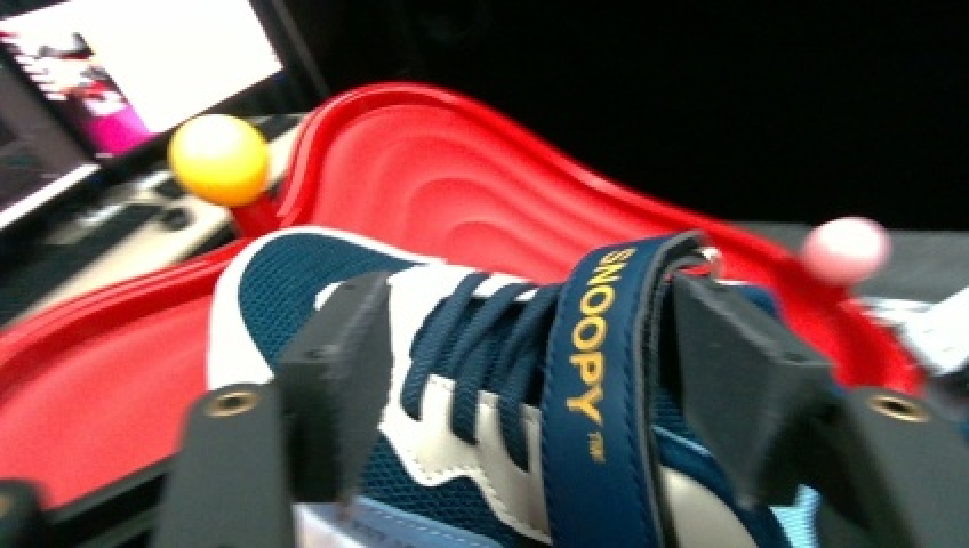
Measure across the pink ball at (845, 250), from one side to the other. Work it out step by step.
True size ≈ 3.1 cm
Opposite edges: (829, 222), (862, 279)
Apparent size = √((862 - 829)² + (279 - 222)²) = 66 px
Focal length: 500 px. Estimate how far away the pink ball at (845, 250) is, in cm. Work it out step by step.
Distance = focal length × true size / apparent size = 500 × 3.1 / 66 = 23.5 cm
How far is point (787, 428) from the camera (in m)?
0.07
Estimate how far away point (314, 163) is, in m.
0.23
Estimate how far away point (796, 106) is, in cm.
122.9
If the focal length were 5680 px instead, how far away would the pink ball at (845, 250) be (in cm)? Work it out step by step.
Distance = focal length × true size / apparent size = 5680 × 3.1 / 66 = 266.8 cm
